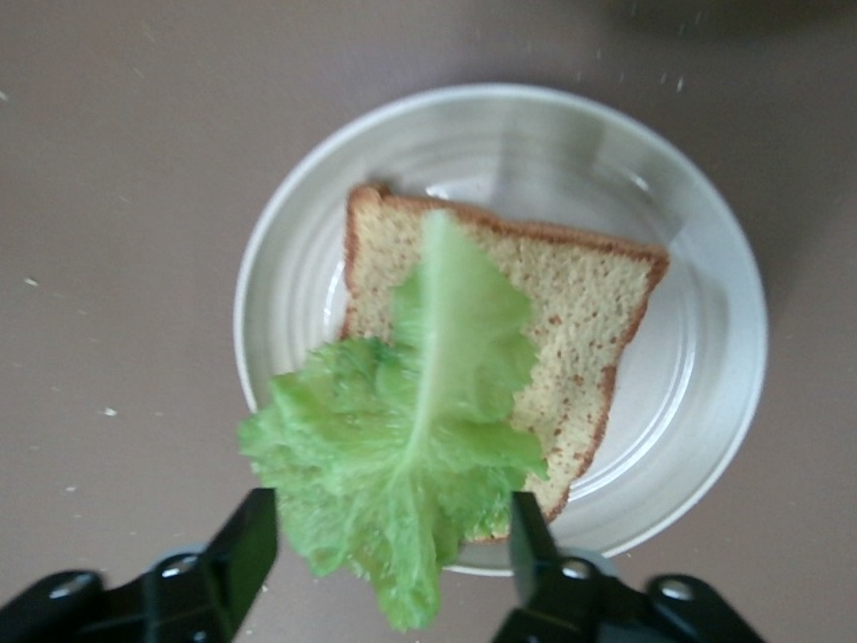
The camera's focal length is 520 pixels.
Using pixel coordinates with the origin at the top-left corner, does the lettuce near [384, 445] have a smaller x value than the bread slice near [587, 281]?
yes
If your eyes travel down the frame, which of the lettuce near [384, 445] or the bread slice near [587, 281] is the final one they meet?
the lettuce
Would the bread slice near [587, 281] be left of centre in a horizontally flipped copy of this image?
yes
